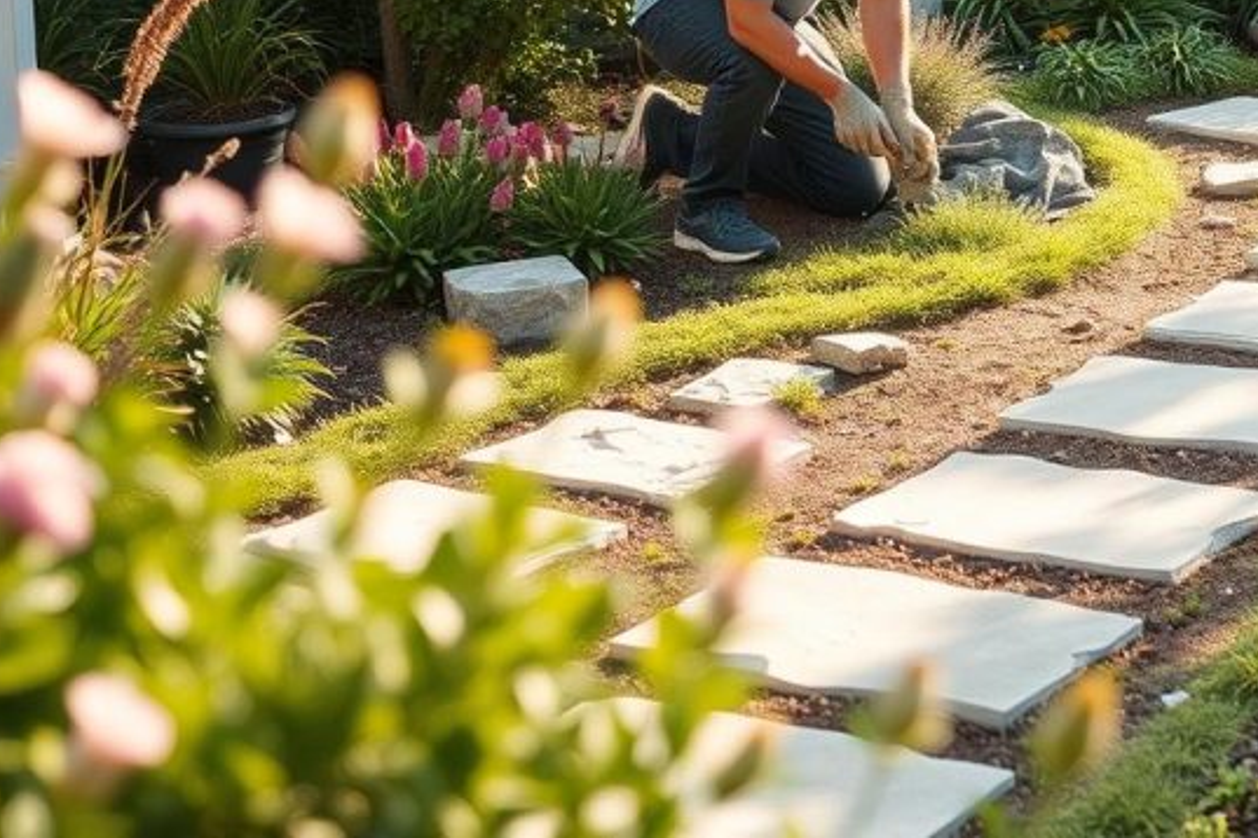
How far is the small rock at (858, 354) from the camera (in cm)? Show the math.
Endpoints: (808, 353), (910, 353)
True span: about 22.1 cm
Span in the image = 910 - 808 = 102 px
Focal length: about 2680 px
Distance from the camera = focal length * true span / span in the image = 2680 * 22.1 / 102 = 580.7 cm
